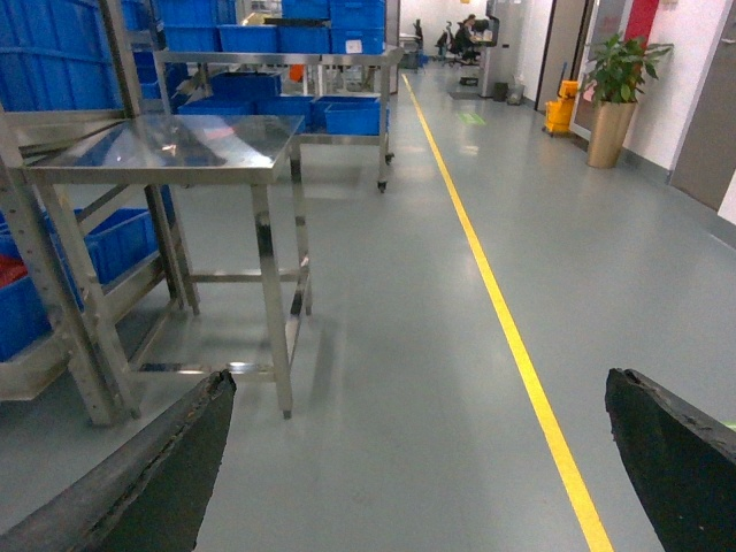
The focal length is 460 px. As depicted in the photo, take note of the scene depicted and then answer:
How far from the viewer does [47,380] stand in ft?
3.778

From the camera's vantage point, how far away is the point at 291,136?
1.287m

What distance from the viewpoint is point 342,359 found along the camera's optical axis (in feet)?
5.442

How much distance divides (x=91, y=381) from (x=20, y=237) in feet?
1.424

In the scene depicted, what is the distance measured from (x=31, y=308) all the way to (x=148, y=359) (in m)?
0.524

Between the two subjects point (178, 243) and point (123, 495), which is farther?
point (178, 243)

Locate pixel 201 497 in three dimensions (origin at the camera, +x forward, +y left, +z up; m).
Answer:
(0.087, 0.033, -0.040)

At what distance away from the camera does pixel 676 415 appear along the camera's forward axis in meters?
0.084

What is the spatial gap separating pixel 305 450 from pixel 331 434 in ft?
0.302

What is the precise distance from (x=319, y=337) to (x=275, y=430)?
18.75 inches

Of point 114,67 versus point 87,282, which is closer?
point 87,282

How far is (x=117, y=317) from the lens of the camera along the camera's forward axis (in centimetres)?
151.1

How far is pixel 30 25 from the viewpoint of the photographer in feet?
3.845

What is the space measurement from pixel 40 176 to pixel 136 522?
1.196 meters

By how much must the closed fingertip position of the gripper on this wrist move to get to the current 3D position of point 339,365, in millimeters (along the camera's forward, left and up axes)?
(1531, 134, -256)

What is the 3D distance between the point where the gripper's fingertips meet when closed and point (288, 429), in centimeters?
136.3

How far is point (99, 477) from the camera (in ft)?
0.227

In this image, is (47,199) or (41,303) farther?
(41,303)

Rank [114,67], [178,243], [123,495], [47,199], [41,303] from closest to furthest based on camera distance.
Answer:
[123,495] → [47,199] → [41,303] → [114,67] → [178,243]

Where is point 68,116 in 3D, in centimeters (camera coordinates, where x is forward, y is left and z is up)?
(123.5, 82.1, 45.5)

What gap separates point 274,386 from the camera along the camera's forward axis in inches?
60.28

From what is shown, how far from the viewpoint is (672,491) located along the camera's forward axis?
82 millimetres

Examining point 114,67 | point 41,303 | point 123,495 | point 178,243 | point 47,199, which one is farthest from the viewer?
point 178,243

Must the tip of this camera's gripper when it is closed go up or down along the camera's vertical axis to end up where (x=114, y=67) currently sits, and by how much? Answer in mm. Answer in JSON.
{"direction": "up", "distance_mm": 705}

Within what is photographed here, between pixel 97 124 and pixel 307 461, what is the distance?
1.119m

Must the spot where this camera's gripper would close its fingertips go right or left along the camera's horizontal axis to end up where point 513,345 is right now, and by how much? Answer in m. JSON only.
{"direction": "right", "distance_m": 0.513}

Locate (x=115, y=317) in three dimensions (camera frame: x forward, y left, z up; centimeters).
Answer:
(150.3, 84.6, -10.4)
